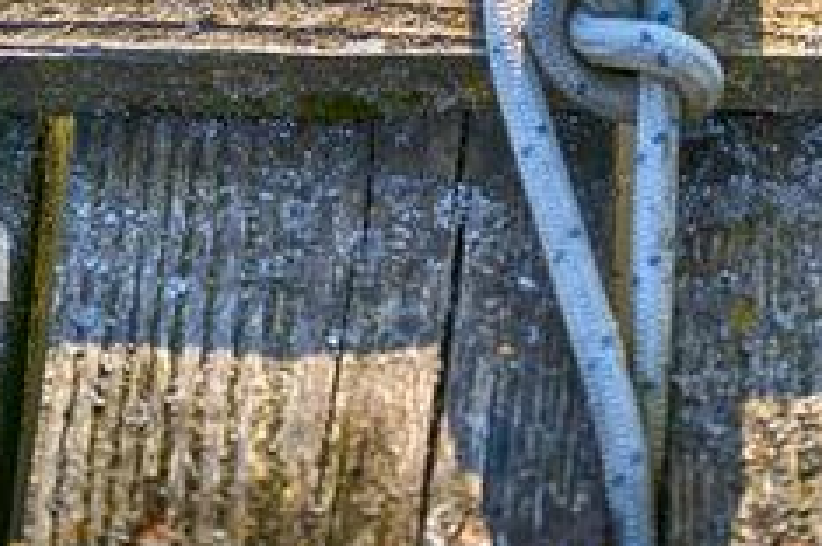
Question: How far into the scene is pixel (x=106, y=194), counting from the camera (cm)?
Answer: That's 79.2 centimetres.

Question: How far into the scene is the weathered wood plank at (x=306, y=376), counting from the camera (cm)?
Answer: That's 75.5 centimetres.

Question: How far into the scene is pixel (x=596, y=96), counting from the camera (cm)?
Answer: That's 77.0 centimetres.

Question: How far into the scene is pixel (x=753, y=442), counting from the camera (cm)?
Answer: That's 74.0 centimetres.

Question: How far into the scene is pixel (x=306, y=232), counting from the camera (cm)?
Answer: That's 77.9 centimetres.

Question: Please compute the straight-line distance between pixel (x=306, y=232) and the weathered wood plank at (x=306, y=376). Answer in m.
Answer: About 0.040 metres.

